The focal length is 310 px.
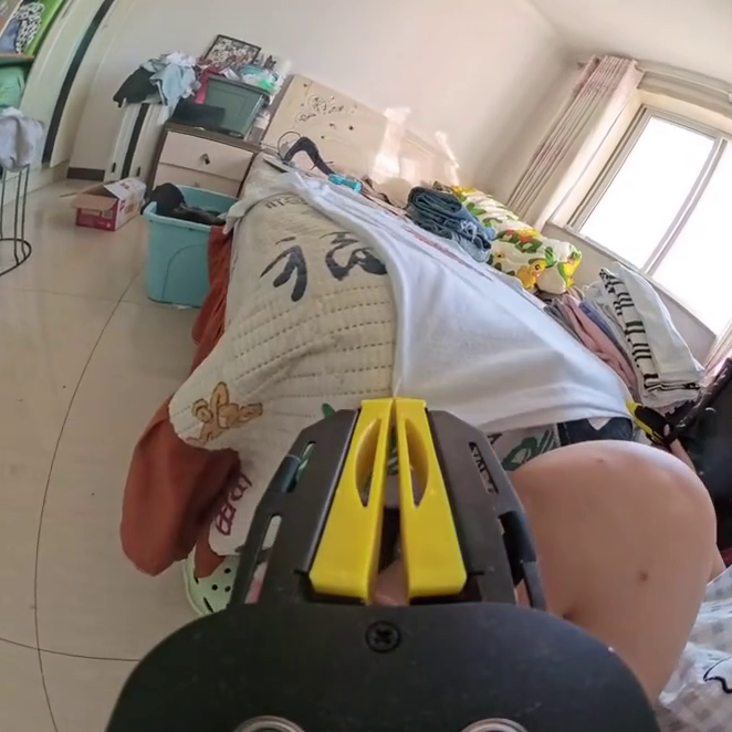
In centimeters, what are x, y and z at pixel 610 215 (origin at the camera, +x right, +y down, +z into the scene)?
(220.7, -145.5, 211.9)

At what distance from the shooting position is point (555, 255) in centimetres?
174.0

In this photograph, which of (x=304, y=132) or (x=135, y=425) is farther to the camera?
(x=304, y=132)

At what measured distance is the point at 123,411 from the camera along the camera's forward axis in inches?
25.62

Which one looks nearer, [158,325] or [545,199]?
[158,325]

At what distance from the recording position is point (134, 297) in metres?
0.977

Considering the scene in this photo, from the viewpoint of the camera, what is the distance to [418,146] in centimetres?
256.8

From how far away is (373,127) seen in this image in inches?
91.89

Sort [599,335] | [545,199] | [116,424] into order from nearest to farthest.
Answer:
[116,424] < [599,335] < [545,199]

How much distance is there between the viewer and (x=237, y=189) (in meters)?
1.813

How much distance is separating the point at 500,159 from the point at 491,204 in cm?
141.0

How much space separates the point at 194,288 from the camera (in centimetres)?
102.4

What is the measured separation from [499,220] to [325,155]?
60.18 inches

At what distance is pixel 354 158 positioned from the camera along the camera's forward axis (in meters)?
2.422

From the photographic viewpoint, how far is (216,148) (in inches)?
63.49

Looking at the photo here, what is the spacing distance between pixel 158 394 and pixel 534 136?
3814mm

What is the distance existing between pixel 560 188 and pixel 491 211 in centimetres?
94.1

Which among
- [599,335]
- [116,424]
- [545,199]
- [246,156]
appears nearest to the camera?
[116,424]

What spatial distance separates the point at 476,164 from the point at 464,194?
1.135 meters

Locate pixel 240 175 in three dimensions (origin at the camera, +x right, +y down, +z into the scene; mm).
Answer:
(-846, -1270, 1775)

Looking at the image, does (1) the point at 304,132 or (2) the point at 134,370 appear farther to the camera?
(1) the point at 304,132

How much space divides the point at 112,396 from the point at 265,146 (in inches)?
91.65

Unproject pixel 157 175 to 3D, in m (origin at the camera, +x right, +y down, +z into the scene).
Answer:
(-1.381, -1.265, 1.574)
